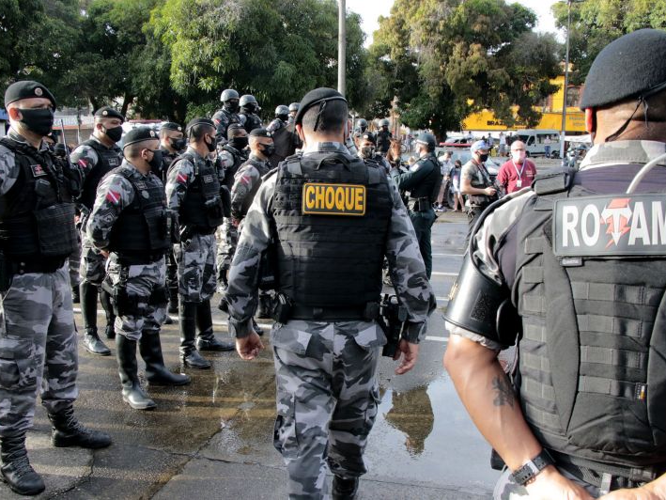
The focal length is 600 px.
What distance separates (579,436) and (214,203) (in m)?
4.41

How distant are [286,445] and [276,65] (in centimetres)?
1767

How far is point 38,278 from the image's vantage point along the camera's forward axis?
3.52m

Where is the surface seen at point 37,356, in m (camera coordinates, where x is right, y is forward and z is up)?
(-1.72, 3.48, -0.62)

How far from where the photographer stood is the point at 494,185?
9.16 meters

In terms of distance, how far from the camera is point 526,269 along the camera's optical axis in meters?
1.52

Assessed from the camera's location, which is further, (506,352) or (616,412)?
(506,352)

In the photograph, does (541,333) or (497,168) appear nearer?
(541,333)

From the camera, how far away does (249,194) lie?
233 inches

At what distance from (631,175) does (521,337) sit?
1.66 ft

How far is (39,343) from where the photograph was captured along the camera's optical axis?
3.51 m

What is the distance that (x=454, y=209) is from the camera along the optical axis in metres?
17.8

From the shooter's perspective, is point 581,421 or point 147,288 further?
point 147,288

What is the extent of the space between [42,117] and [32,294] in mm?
1060

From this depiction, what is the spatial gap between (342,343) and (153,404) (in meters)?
2.21

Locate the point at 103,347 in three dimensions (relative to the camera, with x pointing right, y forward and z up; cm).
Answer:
(-213, 559, -91)

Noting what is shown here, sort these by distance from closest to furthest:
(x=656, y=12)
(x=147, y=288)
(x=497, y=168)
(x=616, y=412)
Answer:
(x=616, y=412)
(x=147, y=288)
(x=497, y=168)
(x=656, y=12)

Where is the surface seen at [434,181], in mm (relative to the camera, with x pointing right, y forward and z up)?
(1353, 7992, 908)

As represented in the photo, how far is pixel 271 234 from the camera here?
2926 millimetres

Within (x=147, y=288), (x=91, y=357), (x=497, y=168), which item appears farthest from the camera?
(x=497, y=168)

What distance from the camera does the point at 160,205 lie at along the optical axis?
182 inches

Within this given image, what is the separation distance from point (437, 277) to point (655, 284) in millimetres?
7532

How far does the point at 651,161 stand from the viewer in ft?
4.68
